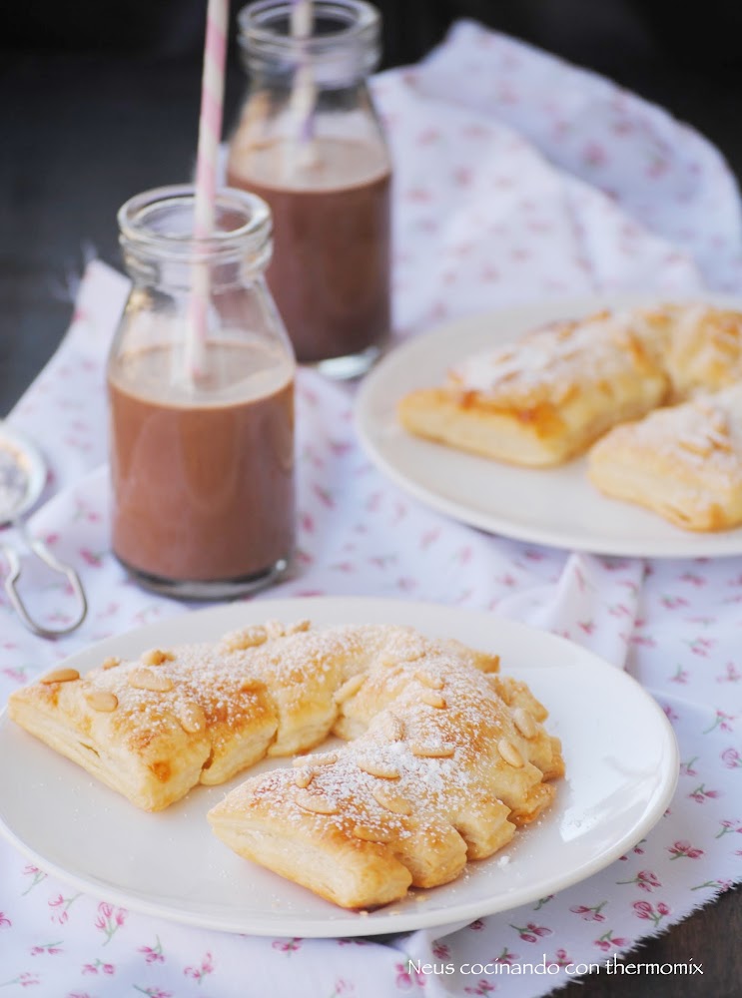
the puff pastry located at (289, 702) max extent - 15.4 cm
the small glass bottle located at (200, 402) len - 13.6 cm
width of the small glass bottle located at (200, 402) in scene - 6.1 cm
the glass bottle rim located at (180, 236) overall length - 5.1 cm
